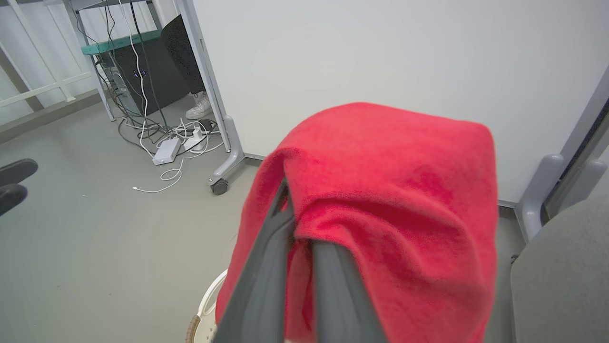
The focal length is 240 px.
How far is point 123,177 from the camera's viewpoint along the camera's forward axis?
1.078 m

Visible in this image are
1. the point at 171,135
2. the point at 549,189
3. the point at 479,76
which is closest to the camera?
the point at 479,76

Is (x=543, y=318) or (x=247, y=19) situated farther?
(x=247, y=19)

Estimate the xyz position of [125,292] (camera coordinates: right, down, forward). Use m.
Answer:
(-0.485, 0.336, 0.618)

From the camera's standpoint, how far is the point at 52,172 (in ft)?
3.970

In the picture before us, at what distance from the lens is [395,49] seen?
1.723 feet

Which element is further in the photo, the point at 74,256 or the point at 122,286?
the point at 74,256

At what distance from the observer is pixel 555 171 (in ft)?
1.692

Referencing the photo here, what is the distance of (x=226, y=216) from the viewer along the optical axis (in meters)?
0.798

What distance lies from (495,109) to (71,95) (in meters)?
3.032

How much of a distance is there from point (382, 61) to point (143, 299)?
0.857 metres

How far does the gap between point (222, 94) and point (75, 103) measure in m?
2.144

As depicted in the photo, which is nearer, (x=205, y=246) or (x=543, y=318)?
(x=543, y=318)

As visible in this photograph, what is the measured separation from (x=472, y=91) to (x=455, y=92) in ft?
0.110

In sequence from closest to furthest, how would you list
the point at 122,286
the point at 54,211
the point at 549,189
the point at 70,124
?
1. the point at 549,189
2. the point at 122,286
3. the point at 54,211
4. the point at 70,124

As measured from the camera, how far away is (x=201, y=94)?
5.344 ft

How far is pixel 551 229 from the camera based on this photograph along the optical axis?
349mm

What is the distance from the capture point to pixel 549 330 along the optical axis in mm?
272

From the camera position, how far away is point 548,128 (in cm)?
48.0

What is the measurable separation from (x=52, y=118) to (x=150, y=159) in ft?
5.040

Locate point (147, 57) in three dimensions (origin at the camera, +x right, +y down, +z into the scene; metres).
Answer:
(-1.046, -0.761, 1.538)

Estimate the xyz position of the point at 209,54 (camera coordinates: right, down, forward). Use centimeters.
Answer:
(-30.4, -38.1, 75.4)

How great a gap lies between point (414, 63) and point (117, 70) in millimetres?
1662
